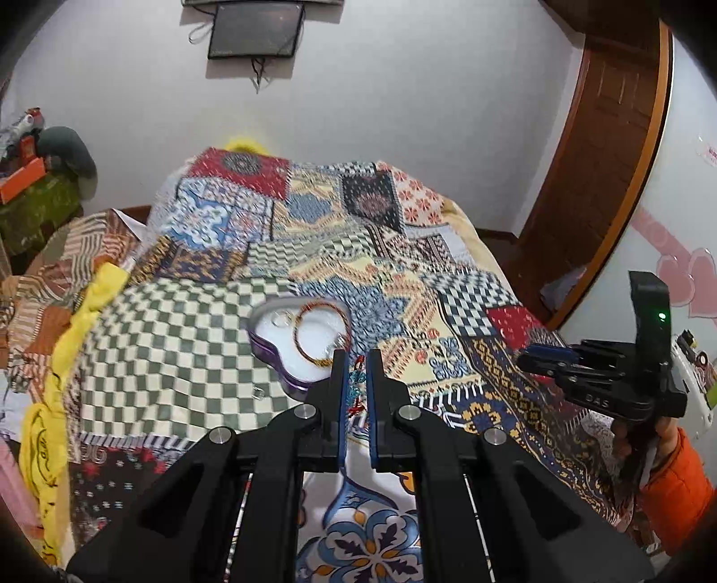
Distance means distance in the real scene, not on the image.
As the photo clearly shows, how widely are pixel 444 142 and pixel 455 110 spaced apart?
0.738 feet

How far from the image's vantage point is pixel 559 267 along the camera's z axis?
156.2cm

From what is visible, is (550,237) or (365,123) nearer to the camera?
(365,123)

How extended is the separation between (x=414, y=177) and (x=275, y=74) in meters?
0.995

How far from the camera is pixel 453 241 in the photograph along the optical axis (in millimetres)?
623

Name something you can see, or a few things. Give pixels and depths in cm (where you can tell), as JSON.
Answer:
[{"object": "small ring", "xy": [256, 393]}, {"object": "braided bangle", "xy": [314, 332]}, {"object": "purple heart-shaped tin", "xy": [291, 354], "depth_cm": 22.9}]

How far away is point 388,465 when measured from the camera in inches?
2.65

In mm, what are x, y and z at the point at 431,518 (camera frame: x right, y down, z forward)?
(15, 49, 42)

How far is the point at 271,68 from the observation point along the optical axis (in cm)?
92.1

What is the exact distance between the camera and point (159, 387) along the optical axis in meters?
0.181

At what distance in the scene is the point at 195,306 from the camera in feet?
0.827

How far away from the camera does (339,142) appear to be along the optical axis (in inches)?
50.92

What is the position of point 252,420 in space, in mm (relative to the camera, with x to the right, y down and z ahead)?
(-90, 110, 200)

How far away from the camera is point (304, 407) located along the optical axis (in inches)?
3.17

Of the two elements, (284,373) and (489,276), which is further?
(489,276)

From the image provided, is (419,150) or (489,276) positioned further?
(419,150)

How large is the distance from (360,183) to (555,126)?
75.72 inches

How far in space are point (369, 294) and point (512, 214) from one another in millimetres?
2166
